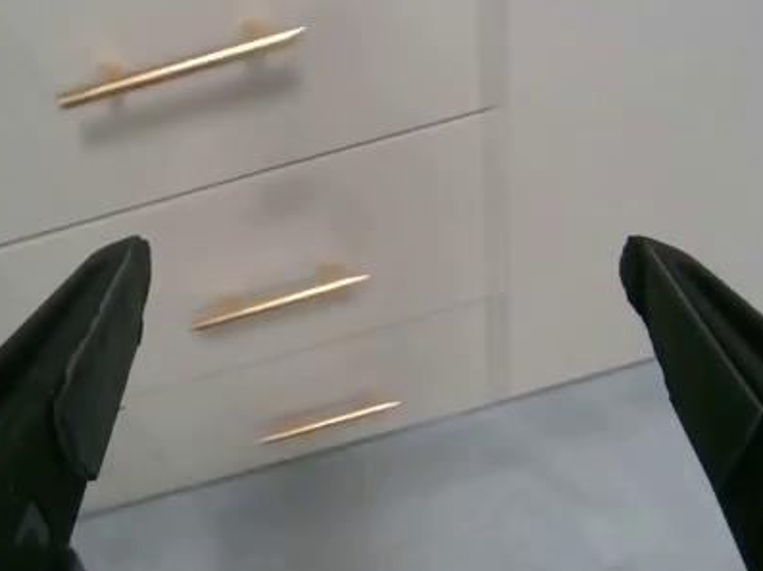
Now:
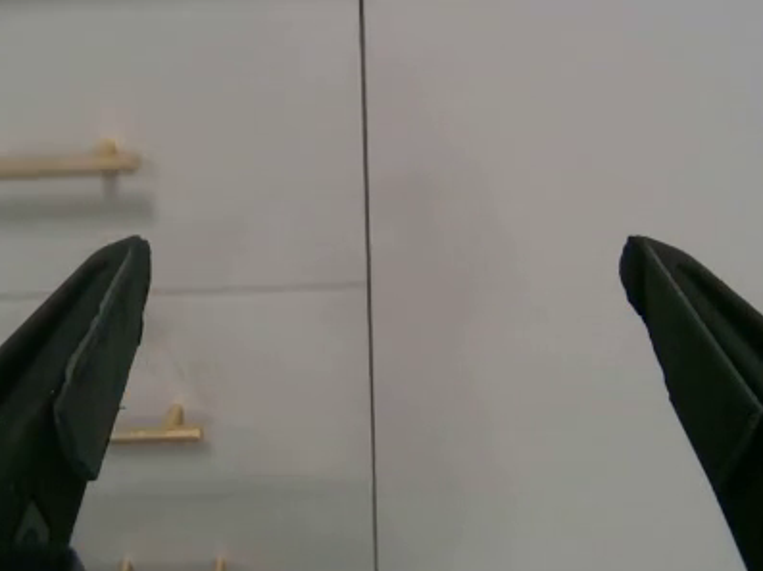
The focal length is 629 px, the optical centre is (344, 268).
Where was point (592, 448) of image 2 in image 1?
[669, 217]
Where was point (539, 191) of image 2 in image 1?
out of view
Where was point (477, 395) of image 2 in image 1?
[578, 192]
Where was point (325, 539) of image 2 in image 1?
[451, 355]
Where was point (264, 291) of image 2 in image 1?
[402, 140]
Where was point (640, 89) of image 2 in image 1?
out of view
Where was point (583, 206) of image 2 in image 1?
out of view
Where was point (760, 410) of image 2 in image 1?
on the gripper
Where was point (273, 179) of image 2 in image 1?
[412, 32]
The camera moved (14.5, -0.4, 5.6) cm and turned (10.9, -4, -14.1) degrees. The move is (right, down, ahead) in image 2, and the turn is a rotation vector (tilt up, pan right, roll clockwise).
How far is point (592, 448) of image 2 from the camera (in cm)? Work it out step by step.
In image 1: (669, 217)
Lens distortion: small
Corrected for the turn = (669, 217) rotated by (-10.9, 4, 14.1) degrees = (720, 427)
Parallax in x = 720 - 592 = 128 px
Pixels from centre = 720 - 344 = 376 px
Depth = (focal length * move right - pixels from centre * move ahead) / parallax = (629 * 14.5 - 376 * 5.6) / 128 = (9120.5 - 2105.6) / 128 = 7014.9 / 128 = 54.8 cm
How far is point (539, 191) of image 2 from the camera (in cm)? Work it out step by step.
In image 1: out of view, so can't triangulate
Depth ~ 38.6 cm
